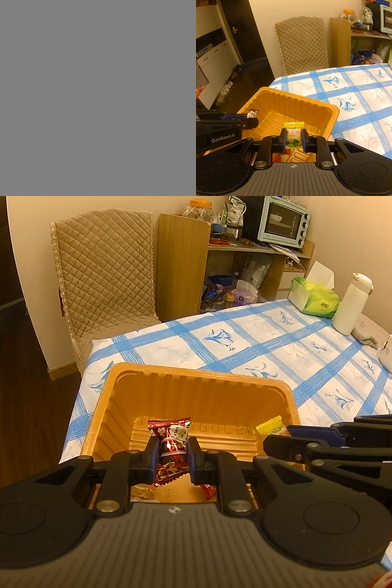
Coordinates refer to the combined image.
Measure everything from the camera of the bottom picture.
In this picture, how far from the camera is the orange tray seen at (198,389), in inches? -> Approximately 10.1 inches.
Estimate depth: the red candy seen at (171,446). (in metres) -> 0.149 metres or so.
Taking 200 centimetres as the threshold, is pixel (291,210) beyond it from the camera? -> No
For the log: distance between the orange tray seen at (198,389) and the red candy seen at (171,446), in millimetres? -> Around 116 millimetres.
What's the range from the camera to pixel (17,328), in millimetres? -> Estimated at 1528 millimetres.
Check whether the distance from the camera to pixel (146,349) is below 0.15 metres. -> No
